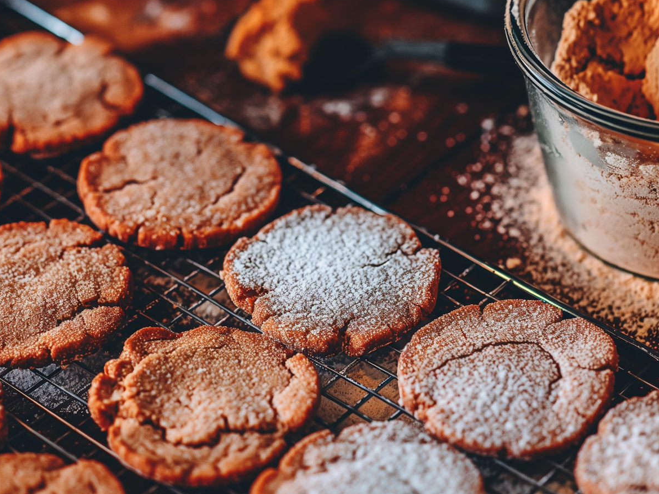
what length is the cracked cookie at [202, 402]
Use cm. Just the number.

7

